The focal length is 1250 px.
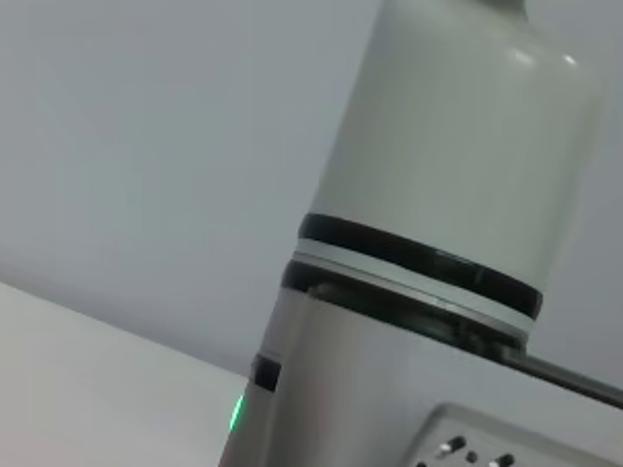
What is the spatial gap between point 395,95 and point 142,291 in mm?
618

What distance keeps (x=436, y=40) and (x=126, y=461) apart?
1.397ft

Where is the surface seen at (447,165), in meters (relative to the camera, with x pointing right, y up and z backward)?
(0.034, 0.017, -0.320)

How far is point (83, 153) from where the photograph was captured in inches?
35.82

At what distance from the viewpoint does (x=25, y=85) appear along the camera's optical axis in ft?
2.97

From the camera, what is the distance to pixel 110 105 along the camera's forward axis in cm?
90.2

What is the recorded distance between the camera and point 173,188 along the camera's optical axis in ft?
2.98

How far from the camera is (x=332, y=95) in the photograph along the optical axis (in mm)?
885

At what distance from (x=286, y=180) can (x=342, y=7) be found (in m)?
0.13

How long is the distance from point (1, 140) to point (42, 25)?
0.09 meters

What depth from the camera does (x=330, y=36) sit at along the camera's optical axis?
0.88 m

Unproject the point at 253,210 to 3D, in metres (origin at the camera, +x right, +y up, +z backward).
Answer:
(-0.041, 0.016, -0.903)

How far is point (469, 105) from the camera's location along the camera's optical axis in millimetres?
320

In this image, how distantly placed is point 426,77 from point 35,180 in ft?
2.09

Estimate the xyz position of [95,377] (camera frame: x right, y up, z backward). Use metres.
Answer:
(-0.135, -0.090, -0.789)

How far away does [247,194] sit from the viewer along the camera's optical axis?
902mm

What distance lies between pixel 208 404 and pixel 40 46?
29.3 cm

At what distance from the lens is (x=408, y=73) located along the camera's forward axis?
12.82 inches
